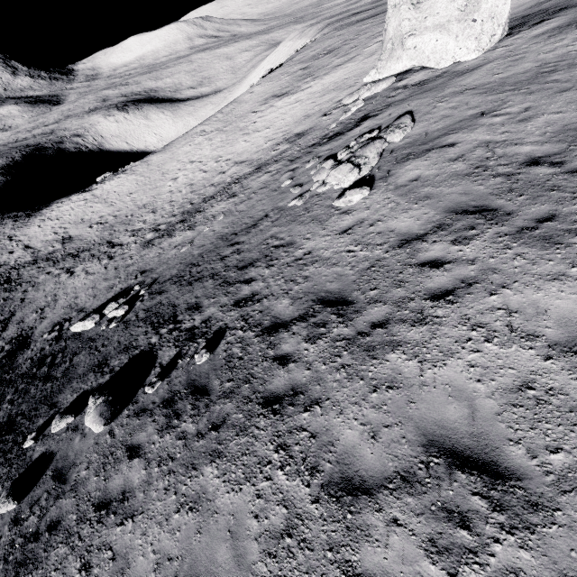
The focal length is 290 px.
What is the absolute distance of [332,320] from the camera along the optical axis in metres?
6.95

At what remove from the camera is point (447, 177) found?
8.80m

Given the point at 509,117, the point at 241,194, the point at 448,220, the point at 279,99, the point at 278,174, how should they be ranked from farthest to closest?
the point at 279,99
the point at 241,194
the point at 278,174
the point at 509,117
the point at 448,220

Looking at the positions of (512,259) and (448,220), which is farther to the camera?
(448,220)

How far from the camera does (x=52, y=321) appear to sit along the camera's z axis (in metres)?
19.2

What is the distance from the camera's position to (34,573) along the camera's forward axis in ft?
18.3

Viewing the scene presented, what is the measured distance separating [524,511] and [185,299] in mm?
11181

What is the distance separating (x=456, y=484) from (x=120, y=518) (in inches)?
240

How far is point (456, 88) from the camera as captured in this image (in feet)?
42.8

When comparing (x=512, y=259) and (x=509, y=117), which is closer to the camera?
(x=512, y=259)

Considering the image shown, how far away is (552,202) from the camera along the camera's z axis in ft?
21.0

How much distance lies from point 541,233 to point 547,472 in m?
4.62

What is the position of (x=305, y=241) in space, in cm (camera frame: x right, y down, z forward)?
(59, -167, 1020)

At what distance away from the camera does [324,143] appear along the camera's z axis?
17.8 meters

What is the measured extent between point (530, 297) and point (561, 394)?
176 cm

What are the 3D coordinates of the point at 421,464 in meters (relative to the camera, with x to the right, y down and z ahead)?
(1.92, 2.54, 4.16)

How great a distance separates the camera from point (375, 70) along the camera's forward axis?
58.9 ft

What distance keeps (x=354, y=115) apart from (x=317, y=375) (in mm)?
18066

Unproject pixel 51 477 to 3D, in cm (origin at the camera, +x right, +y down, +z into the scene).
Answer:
(-614, 490, 748)

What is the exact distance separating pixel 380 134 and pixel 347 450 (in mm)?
12951

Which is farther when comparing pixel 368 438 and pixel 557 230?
pixel 557 230

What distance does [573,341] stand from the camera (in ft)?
14.4

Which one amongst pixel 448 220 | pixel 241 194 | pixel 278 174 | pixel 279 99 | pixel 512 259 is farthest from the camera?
pixel 279 99
